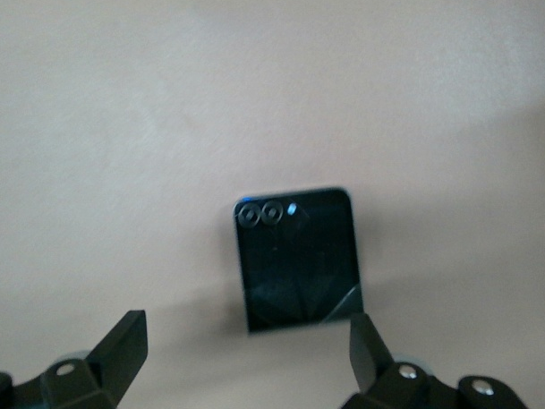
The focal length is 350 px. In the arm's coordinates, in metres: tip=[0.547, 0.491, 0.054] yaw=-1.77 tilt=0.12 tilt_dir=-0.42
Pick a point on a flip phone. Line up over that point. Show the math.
Flip phone: at (297, 259)
Where the gripper would land: (254, 289)
Gap right in the image ≈ 0.028 m
Gap up in the image ≈ 0.019 m
Image right, in the arm's axes = (cos(yaw), sin(yaw)) = (cos(-1.77), sin(-1.77)) = (-0.198, -0.980)
Image up, in the arm's axes = (-sin(yaw), cos(yaw)) = (0.980, -0.198)
Move = gap right × image right + gap up × image up = 0.028 × (-0.198, -0.980) + 0.019 × (0.980, -0.198) = (0.013, -0.031) m
Goal = tip + move = (0.547, 0.491) + (0.013, -0.031) = (0.560, 0.460) m
Length of the move = √(0.013² + (-0.031)²) = 0.034 m
Lined up before moving (within 0.02 m)? 0.034 ≥ 0.02, so no
